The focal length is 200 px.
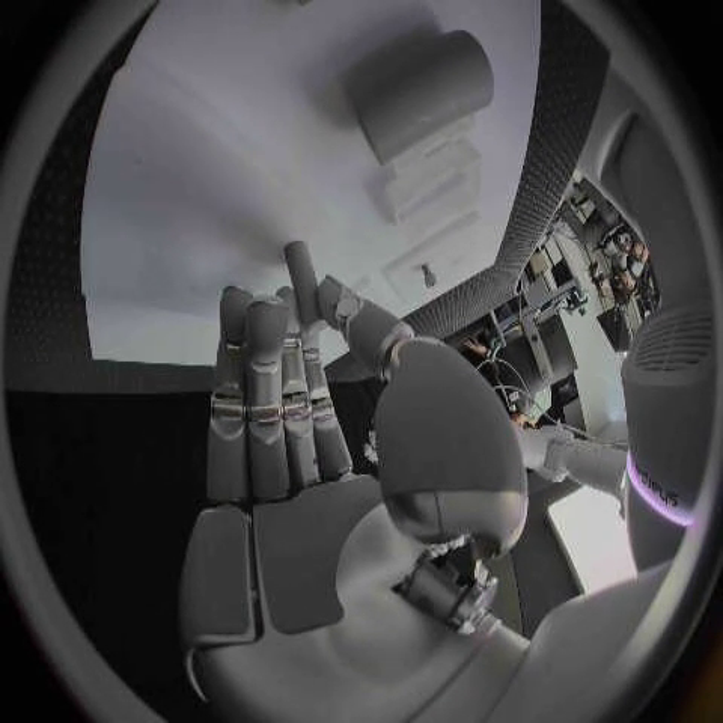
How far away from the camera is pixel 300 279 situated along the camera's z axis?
112 mm

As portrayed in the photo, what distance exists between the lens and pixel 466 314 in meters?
0.545

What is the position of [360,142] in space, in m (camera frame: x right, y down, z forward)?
(0.003, -0.094, 0.084)

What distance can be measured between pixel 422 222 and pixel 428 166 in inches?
1.93

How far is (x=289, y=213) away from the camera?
0.355 ft

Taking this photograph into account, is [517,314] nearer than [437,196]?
No

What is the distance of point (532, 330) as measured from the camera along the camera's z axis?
38.89 inches

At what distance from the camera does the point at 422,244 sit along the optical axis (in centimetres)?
18.3

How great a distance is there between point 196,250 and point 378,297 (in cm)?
20.5

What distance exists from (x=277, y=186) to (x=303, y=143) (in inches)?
0.93

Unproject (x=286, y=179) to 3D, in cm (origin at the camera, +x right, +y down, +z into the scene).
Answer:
(-3.7, -7.8, 8.9)

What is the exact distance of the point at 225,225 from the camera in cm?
9.2

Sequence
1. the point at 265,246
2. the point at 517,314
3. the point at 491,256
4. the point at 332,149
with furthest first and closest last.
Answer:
1. the point at 517,314
2. the point at 491,256
3. the point at 265,246
4. the point at 332,149

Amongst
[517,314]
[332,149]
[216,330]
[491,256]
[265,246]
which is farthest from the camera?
[517,314]

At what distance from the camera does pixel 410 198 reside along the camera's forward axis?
12.9 centimetres

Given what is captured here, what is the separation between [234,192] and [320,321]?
0.251 ft

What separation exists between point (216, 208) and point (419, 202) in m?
0.140

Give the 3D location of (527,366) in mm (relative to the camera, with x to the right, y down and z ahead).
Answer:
(1125, 35, 1036)

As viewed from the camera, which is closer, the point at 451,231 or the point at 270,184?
the point at 270,184

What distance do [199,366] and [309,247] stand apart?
19.9cm

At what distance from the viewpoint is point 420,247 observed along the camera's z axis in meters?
0.186

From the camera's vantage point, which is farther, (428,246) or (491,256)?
(491,256)

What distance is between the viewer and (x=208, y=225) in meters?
0.086
